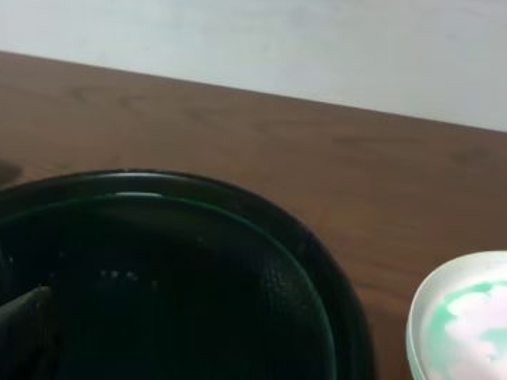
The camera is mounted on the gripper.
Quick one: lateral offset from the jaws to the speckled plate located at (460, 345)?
Right 4.3 in.

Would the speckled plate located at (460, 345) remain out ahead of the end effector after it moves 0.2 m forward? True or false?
False.

